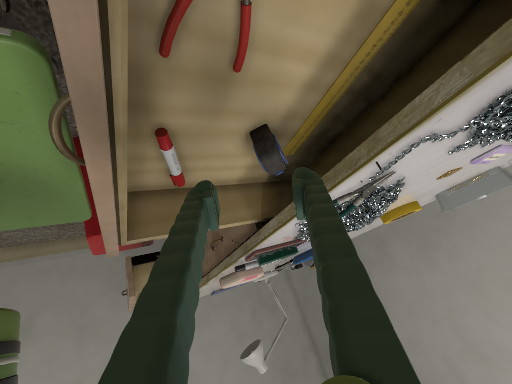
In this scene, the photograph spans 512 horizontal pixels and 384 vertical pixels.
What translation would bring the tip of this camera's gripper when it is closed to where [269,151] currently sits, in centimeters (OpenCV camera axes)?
(2.1, -6.4, 11.9)

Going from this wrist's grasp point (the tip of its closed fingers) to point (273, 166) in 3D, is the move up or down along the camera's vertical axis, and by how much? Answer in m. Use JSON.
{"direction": "up", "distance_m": 0.043}

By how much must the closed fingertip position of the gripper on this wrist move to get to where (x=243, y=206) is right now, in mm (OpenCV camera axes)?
(-26, 28, 269)

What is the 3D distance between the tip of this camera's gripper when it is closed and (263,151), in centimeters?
13.8

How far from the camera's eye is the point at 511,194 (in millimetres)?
1041

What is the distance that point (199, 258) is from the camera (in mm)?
141

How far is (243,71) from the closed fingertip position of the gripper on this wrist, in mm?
149

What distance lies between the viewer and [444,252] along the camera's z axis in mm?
1272

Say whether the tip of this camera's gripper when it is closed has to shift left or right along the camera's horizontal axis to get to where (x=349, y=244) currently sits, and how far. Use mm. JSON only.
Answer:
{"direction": "right", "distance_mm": 44}

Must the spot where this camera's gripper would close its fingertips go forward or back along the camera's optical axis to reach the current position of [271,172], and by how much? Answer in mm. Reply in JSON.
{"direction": "forward", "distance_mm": 143}

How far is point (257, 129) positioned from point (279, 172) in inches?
3.08

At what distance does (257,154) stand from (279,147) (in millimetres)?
35

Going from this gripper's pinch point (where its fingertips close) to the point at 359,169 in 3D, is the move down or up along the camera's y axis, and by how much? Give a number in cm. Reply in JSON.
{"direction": "up", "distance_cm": 3.0}

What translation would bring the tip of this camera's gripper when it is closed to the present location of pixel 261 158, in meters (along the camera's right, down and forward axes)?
(0.009, -0.054, 0.123)

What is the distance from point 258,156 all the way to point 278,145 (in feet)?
0.114

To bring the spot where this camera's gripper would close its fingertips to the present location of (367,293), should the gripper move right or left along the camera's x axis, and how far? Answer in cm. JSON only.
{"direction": "right", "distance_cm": 4.0}

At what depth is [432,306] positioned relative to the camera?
1342 mm

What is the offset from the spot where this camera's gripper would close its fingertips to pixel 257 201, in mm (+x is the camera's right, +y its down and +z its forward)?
(4, 18, 292)

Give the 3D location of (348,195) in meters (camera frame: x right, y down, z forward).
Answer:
(0.140, 0.005, 0.354)

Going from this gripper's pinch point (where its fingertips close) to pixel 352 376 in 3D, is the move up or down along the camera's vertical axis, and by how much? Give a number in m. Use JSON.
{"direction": "down", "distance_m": 0.040}
